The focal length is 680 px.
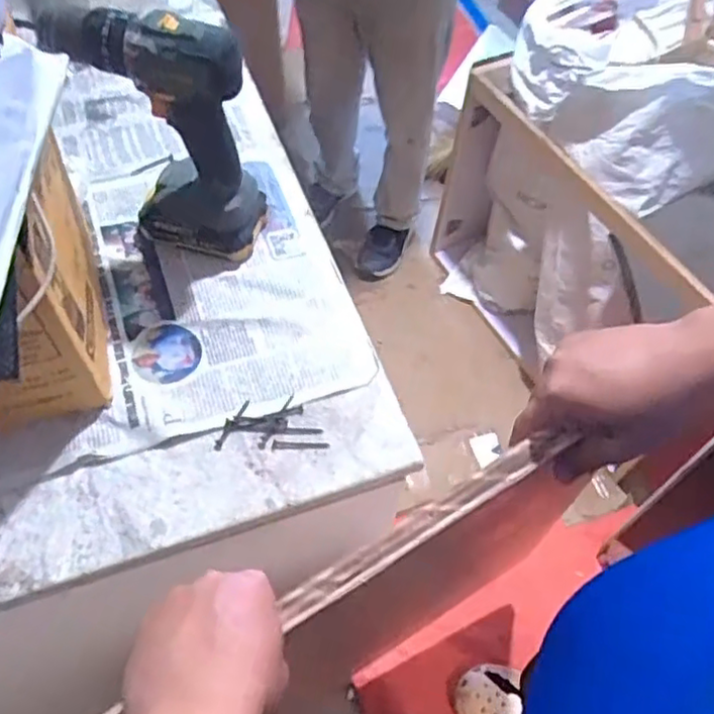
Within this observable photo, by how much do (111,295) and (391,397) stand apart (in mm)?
284

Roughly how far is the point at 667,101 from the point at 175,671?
1.144 metres

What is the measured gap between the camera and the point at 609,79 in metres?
1.118

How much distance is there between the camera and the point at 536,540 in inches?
53.18

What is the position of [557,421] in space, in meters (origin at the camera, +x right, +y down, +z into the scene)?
(0.137, 0.044, 0.461)

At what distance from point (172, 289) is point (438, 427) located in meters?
1.201

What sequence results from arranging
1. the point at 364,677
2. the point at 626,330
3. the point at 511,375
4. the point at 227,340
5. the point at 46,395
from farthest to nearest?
the point at 511,375, the point at 364,677, the point at 227,340, the point at 46,395, the point at 626,330

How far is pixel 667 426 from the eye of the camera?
17.25 inches

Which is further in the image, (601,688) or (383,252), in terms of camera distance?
(383,252)

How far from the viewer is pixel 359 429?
1.909 ft

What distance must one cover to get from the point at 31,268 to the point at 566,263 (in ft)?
3.764

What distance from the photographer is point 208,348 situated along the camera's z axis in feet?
2.043

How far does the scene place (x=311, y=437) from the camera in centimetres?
58.1

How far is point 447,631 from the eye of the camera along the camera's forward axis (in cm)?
133.8

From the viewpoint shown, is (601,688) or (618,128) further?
(618,128)

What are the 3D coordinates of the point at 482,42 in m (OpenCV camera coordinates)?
(0.428, -1.072, 2.306)

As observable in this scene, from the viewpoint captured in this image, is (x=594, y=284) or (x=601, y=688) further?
(x=594, y=284)

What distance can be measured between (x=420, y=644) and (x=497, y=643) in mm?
151

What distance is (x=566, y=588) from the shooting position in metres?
1.347

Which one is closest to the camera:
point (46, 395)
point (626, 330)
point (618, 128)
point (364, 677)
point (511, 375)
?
point (626, 330)

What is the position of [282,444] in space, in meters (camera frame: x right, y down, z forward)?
(-0.063, 0.074, 0.574)

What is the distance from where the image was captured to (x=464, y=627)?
134.0 centimetres

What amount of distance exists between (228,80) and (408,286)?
129.4 centimetres
